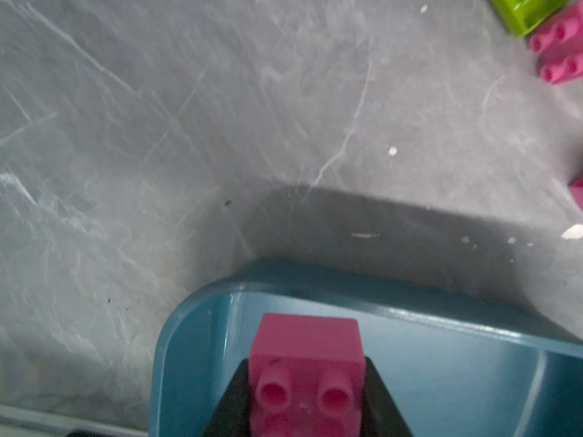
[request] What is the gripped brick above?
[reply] The gripped brick is above the bin.
[request] What's the distance to the magenta square brick near (304, 352) from the camera position? I need it in cm. Leave out the unit.
[reply] 8.0
[request] whats closer to the camera point (551, 432) or point (582, 89)
[reply] point (582, 89)
[request] distance camera point (186, 34)
I need it in cm. Leave out the unit.
[reply] 17.5
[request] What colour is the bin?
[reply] Blue
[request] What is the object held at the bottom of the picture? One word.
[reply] Brick
[request] At what distance from the camera does point (325, 136) appear? I need it in cm. Leave out the unit.
[reply] 17.5
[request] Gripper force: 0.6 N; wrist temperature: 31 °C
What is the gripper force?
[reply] 0.6 N
